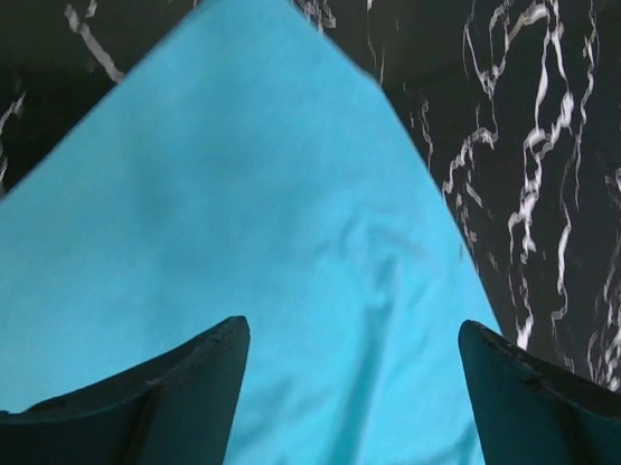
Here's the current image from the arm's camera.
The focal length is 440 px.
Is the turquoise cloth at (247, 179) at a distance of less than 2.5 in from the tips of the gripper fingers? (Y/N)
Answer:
N
